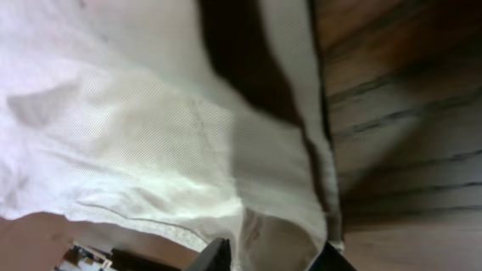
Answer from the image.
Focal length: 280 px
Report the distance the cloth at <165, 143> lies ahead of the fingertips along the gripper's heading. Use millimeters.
About 11 mm along the axis.
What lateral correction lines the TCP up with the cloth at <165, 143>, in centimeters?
Should be 3.4 cm left.
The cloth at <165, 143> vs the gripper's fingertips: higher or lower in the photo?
The cloth at <165, 143> is higher in the photo.
